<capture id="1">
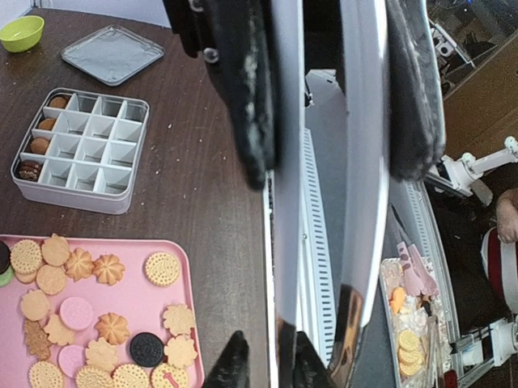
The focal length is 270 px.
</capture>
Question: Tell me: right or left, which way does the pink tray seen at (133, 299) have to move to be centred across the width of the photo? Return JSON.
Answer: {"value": "right"}

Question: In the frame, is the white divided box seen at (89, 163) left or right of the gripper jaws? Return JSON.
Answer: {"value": "left"}

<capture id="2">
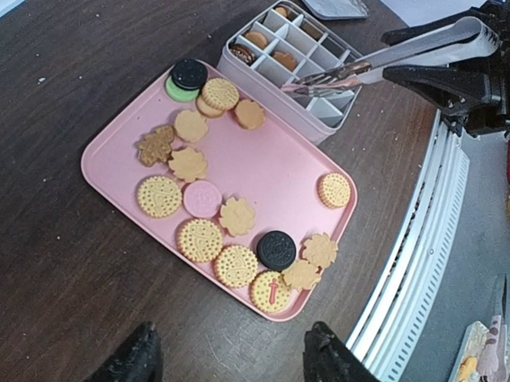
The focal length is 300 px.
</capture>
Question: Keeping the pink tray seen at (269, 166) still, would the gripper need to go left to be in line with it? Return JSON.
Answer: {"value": false}

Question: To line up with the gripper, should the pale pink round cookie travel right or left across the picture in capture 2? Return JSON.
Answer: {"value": "right"}

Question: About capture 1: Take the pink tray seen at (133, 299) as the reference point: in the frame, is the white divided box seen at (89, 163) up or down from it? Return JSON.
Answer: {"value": "up"}

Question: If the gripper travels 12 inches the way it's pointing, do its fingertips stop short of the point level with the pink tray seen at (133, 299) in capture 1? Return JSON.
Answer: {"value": false}

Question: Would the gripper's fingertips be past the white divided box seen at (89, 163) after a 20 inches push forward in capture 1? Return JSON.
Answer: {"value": true}

